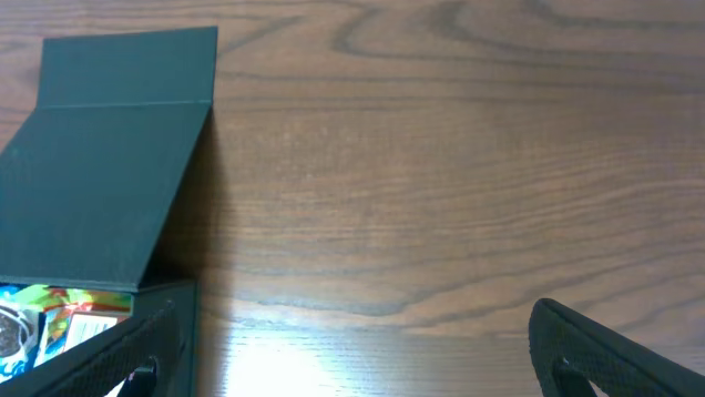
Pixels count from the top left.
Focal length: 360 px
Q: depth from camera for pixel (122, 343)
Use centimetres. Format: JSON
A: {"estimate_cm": 7.4}
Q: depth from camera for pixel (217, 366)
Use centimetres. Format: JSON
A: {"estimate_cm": 31.9}
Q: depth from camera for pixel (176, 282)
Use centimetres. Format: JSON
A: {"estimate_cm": 30.1}
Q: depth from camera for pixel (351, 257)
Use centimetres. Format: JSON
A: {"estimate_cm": 30.9}
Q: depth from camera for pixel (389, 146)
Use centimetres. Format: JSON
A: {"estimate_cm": 31.3}
